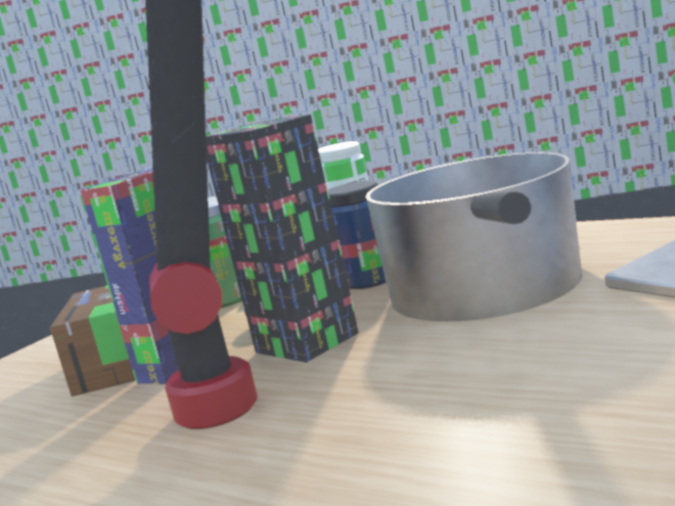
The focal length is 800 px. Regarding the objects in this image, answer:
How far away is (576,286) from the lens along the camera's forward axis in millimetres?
756

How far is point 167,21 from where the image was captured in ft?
1.87

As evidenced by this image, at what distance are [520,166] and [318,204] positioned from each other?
10.17 inches

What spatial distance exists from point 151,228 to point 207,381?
0.591 ft

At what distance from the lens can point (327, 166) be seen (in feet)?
3.50

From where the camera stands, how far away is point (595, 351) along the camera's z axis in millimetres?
609

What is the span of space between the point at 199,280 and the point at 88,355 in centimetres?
21.3

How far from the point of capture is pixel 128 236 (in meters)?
0.71

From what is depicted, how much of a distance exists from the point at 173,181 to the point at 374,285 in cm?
35.4

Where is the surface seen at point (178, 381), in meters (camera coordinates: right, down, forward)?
(-0.127, 0.103, 0.635)

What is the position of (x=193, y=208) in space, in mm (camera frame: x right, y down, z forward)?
(-108, -34, 600)

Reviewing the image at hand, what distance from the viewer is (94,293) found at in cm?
83.4

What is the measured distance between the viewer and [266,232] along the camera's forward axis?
69.3cm

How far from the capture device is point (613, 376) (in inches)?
22.13

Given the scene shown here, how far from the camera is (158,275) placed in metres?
0.60

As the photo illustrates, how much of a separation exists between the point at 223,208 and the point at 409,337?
0.675ft

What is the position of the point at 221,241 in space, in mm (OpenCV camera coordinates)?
(-135, -13, 924)
